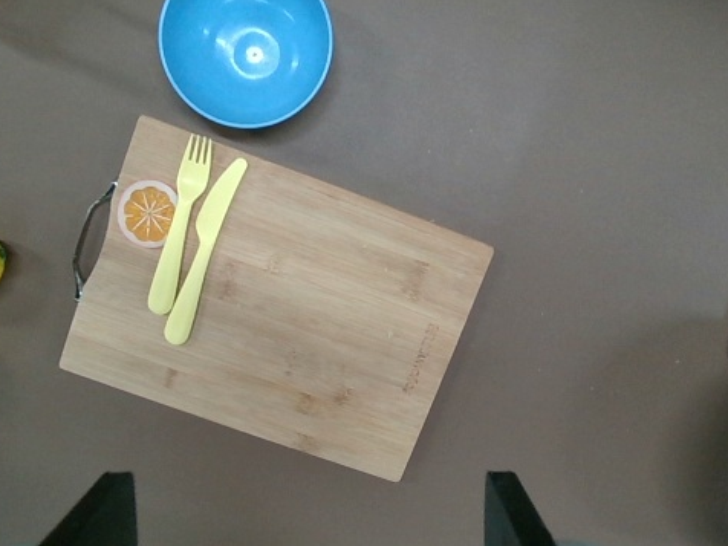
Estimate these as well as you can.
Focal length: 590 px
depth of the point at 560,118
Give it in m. 0.532 m.
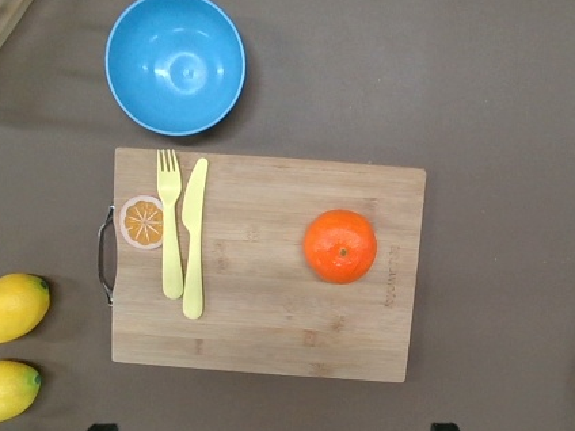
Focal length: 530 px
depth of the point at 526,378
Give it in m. 0.582 m.
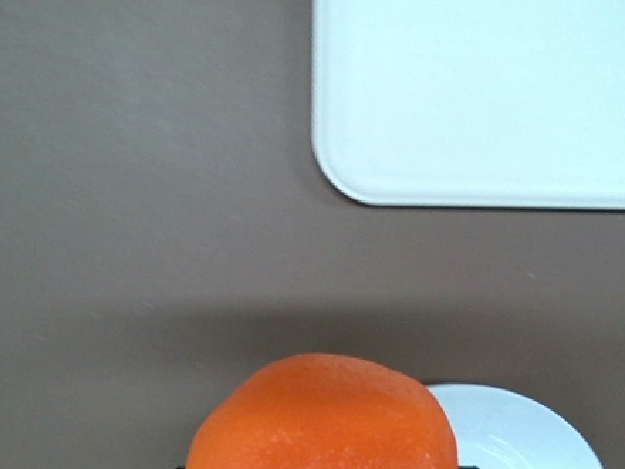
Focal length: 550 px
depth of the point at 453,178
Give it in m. 0.307 m.
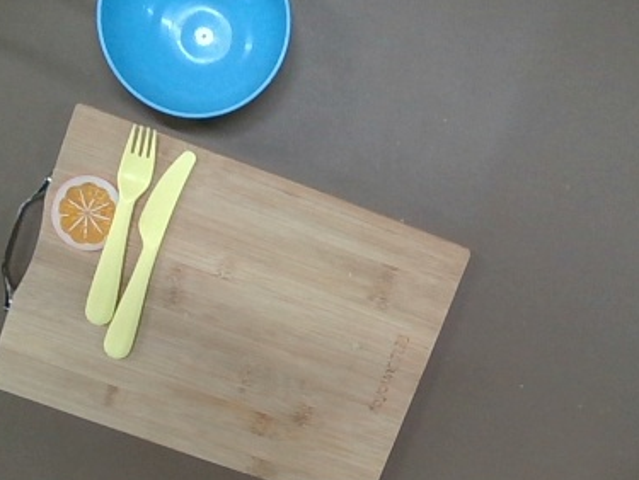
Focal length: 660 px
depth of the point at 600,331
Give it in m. 0.558 m.
